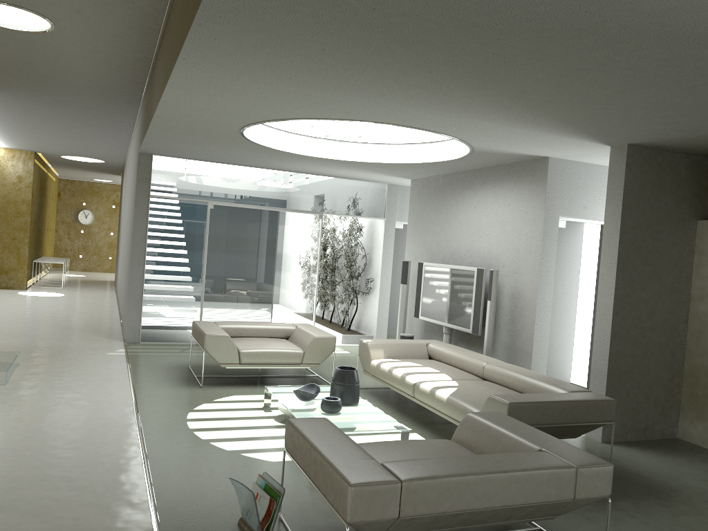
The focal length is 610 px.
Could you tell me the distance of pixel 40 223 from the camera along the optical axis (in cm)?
1684

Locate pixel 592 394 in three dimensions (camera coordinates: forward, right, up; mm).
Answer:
(4823, 1874, -1014)

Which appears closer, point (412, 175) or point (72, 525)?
point (72, 525)

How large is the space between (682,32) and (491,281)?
4.01 meters

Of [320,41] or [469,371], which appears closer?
[320,41]

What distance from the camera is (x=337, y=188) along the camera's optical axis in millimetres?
9802

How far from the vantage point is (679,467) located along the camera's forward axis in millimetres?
5022

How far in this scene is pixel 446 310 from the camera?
7.74m

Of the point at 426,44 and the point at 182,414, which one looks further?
the point at 182,414

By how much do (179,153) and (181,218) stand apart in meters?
1.01

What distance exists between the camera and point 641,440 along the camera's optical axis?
572 centimetres

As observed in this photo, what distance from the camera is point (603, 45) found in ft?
10.2

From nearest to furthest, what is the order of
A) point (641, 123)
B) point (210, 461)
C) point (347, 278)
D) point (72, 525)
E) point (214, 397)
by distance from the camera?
point (72, 525)
point (210, 461)
point (641, 123)
point (214, 397)
point (347, 278)

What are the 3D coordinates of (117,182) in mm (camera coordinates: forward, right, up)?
(21777, -8410, 2959)

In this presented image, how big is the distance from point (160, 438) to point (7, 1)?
3620 mm

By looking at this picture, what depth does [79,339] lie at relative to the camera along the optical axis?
8.66 meters

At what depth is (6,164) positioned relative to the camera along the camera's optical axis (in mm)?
14279

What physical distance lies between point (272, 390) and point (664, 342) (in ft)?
12.2

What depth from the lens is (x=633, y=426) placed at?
5.68m

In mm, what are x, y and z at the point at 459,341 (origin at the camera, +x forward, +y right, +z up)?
(7827, 1346, -966)

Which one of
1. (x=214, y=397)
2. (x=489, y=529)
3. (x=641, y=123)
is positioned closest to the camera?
(x=489, y=529)

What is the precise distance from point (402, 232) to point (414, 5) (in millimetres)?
7732

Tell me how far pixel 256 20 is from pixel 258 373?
480 centimetres
